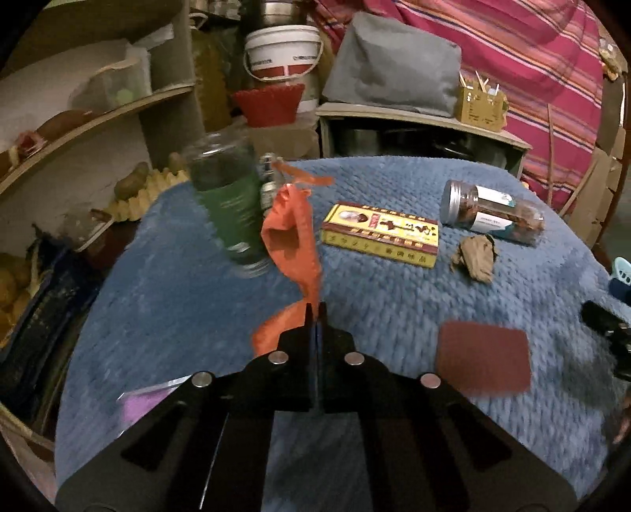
Depth estimate for the green-labelled jar at (233, 212), please.
A) 11 inches B) 26 inches C) 17 inches D) 7 inches
D)
Work out how far the dark red square at (483, 360) is from the camera's viewpoint.
A) 12 inches B) 5 inches
B)
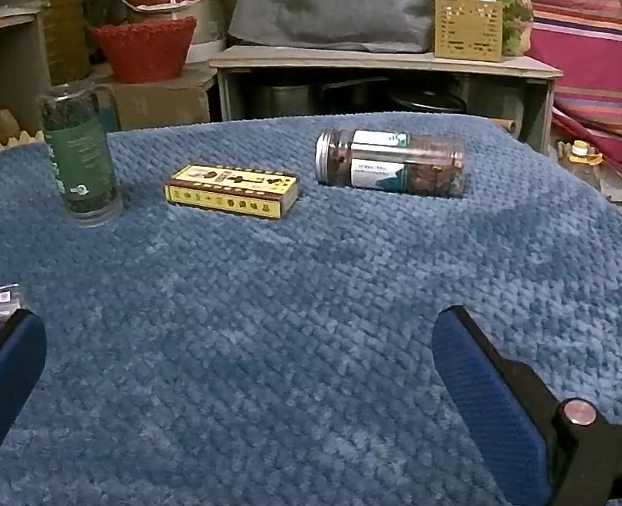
Depth estimate for the blue quilted table at (275, 351), please.
A) 5 inches B) 11 inches C) 51 inches D) 24 inches
B)
Work out how far the yellow box at (232, 192) is from the camera's viewpoint.
A) 64 inches B) 17 inches C) 41 inches D) 26 inches
B)
